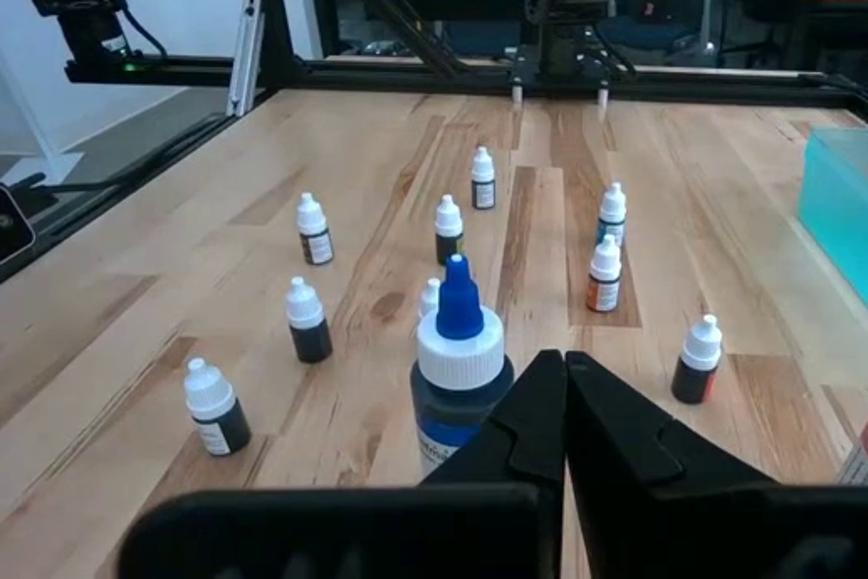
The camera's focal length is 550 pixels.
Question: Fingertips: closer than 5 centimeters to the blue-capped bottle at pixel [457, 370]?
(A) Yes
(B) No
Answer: B

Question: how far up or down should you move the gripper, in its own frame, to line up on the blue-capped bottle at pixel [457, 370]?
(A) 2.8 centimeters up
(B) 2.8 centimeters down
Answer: B

